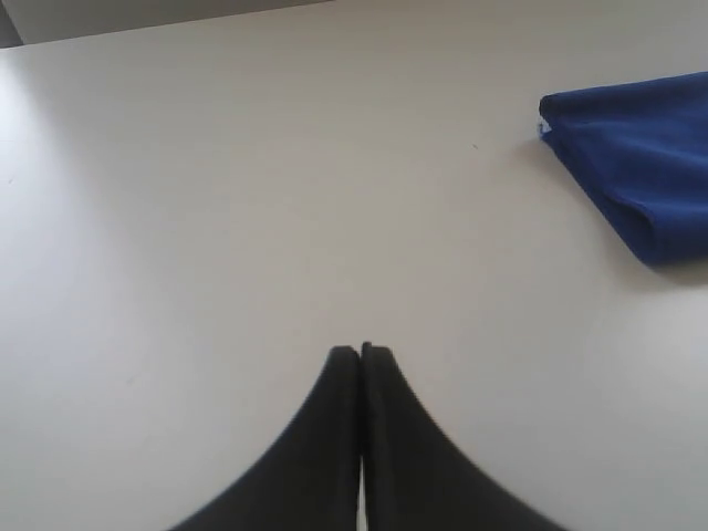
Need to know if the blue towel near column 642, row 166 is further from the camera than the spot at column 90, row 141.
no
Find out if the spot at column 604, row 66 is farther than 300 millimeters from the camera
yes
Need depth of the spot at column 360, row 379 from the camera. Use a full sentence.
The spot at column 360, row 379 appears at a camera distance of 98 millimeters.
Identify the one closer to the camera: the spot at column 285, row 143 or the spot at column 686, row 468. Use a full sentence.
Of the spot at column 686, row 468 and the spot at column 285, row 143, the one nearer the lens is the spot at column 686, row 468.
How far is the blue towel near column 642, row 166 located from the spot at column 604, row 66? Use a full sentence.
The spot at column 604, row 66 lies at a distance from the blue towel near column 642, row 166 of about 174 millimeters.
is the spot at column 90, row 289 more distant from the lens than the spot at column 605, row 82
no
